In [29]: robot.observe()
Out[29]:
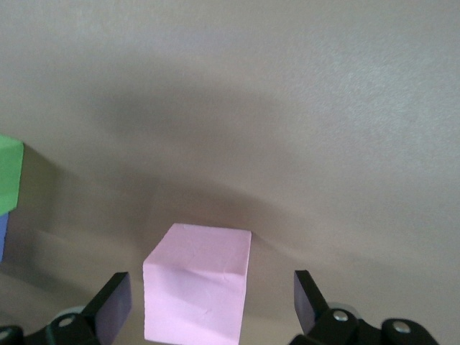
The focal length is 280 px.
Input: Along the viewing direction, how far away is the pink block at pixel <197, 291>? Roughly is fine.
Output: Estimated at 157 millimeters.
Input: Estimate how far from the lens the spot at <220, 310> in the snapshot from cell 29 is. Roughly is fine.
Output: The camera is 158 millimeters from the spot at <220, 310> in the snapshot from cell 29.
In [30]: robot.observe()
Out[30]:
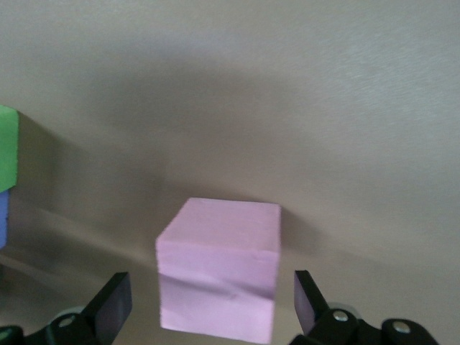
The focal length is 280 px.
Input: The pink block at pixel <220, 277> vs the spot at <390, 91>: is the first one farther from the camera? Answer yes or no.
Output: No.
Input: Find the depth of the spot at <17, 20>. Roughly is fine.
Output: It's about 176 millimeters away.
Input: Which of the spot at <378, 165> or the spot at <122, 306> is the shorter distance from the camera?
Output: The spot at <122, 306>, by the look of it.
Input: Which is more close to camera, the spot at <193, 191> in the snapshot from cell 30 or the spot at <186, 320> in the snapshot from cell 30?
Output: The spot at <186, 320> in the snapshot from cell 30, by the look of it.
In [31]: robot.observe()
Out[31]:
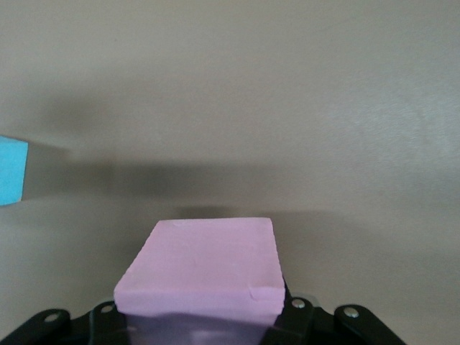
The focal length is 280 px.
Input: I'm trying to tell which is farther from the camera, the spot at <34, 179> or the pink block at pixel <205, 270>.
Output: The spot at <34, 179> is deeper.
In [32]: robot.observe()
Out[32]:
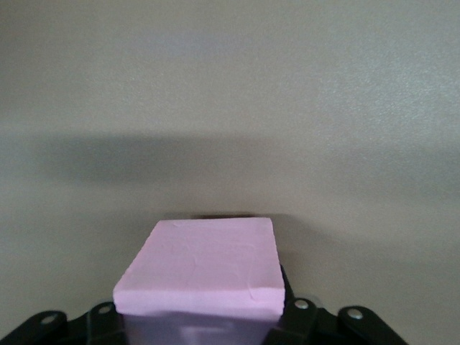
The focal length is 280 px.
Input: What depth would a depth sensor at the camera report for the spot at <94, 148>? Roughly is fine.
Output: It's 179 millimeters away.
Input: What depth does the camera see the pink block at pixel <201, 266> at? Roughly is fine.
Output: That's 114 millimeters.
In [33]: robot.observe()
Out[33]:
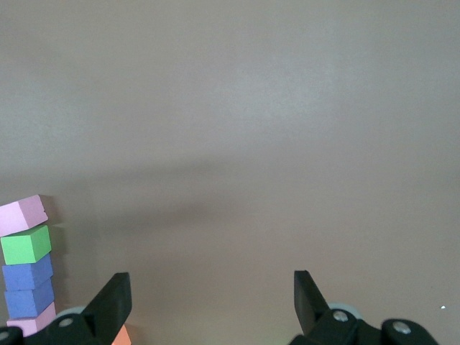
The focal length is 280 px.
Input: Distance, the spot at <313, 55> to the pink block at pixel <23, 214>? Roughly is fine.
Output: About 661 millimeters.
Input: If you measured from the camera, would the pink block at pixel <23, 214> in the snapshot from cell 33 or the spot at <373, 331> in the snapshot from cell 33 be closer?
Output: It's the spot at <373, 331> in the snapshot from cell 33.
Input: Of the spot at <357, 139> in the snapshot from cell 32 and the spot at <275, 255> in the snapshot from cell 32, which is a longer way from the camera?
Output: Probably the spot at <357, 139> in the snapshot from cell 32.
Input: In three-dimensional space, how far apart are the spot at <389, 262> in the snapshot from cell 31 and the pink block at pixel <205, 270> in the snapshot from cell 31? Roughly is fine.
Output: Best guess: 166 millimeters.
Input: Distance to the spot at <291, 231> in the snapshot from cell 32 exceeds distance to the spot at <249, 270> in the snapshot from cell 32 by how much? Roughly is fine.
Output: It's 60 millimeters deeper.
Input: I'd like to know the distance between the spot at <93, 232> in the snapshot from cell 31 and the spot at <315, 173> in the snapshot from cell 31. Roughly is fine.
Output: That's roughly 208 millimeters.
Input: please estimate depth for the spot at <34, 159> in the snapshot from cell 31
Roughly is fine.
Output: The camera is 268 millimeters from the spot at <34, 159> in the snapshot from cell 31.
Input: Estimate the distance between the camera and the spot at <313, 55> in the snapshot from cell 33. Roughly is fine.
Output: I'd say 556 millimeters.
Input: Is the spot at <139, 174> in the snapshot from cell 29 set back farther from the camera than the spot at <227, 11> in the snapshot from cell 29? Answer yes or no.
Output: Yes.
